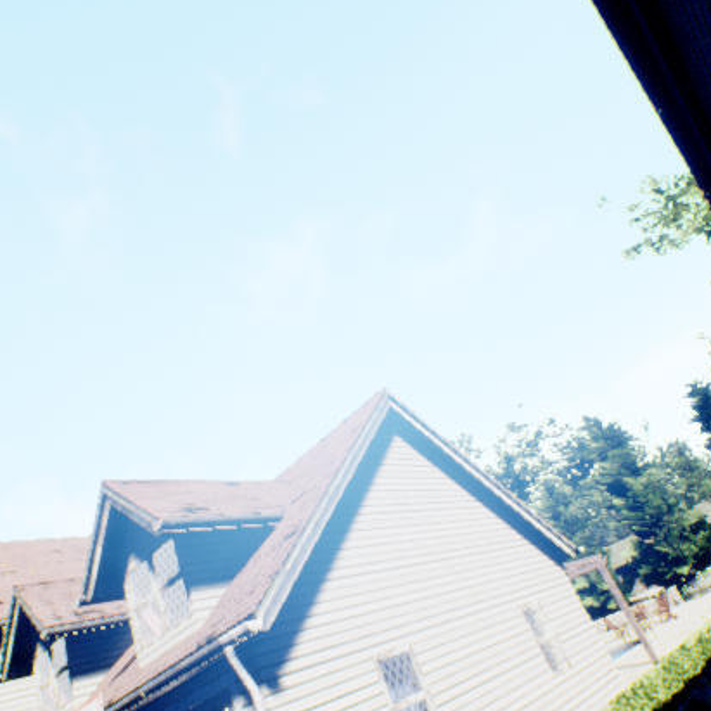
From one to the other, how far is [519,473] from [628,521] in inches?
742

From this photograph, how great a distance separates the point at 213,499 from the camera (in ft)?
33.4

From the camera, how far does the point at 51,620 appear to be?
11011mm

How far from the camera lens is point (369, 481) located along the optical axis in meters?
11.1

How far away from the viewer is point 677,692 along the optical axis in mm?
9671

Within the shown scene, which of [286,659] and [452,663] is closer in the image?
[286,659]

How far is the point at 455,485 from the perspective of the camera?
1334 cm

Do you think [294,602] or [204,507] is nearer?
[294,602]

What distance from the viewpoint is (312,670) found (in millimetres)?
7410

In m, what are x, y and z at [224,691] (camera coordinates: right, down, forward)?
(-1.87, 4.79, 7.39)

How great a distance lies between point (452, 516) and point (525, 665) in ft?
10.8

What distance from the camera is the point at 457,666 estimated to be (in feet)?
30.8

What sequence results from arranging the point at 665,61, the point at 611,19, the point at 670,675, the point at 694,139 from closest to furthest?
the point at 611,19 → the point at 665,61 → the point at 694,139 → the point at 670,675

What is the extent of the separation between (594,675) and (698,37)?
12487mm

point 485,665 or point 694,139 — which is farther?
point 485,665

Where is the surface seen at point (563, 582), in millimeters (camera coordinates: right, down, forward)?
(5380, 5934, 13960)

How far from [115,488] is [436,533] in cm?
649

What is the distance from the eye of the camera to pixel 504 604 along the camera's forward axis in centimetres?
1156

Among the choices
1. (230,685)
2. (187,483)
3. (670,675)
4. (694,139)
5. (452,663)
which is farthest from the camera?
(670,675)

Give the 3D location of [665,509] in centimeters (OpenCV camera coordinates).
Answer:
(2092, 1058, 3701)

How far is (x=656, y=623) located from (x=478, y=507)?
20.0 meters

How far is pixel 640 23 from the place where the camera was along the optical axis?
20.4 feet

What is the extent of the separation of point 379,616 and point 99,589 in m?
5.31
